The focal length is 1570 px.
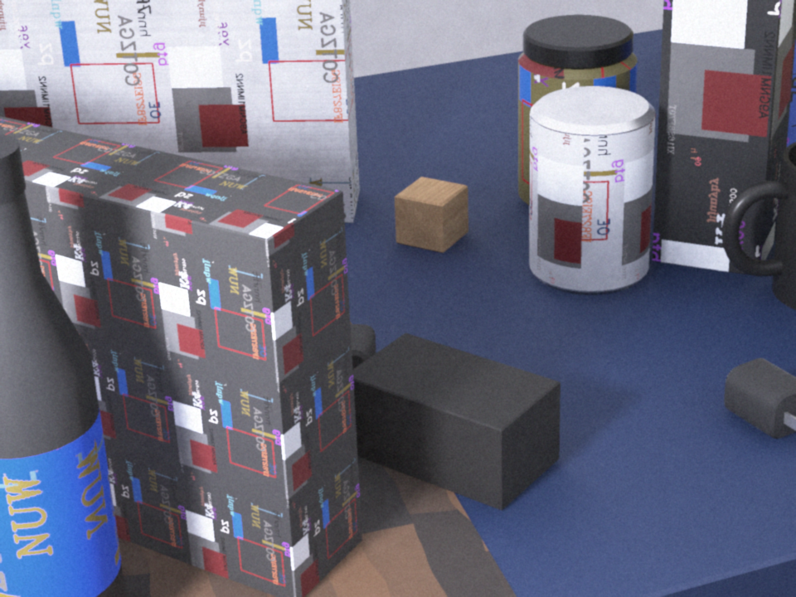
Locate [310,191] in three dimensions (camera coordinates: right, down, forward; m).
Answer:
(-0.037, -0.045, 0.658)

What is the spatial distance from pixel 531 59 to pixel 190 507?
17.16 inches

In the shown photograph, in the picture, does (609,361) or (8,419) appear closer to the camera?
(8,419)

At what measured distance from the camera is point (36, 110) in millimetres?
1035

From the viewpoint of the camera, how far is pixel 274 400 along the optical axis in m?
0.65

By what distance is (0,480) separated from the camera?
1.994 feet

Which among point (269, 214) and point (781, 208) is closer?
point (269, 214)

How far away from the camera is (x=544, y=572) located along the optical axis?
716 millimetres

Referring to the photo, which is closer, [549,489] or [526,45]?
[549,489]

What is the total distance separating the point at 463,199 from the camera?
1023 millimetres

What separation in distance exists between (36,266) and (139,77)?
446 millimetres

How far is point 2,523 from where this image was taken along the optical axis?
2.027ft

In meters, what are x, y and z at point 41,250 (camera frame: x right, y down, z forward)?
(-0.157, -0.021, 0.692)

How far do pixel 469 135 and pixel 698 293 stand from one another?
0.30 metres

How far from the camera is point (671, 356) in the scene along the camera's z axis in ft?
2.91

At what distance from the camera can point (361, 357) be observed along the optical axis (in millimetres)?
848

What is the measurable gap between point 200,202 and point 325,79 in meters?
0.38
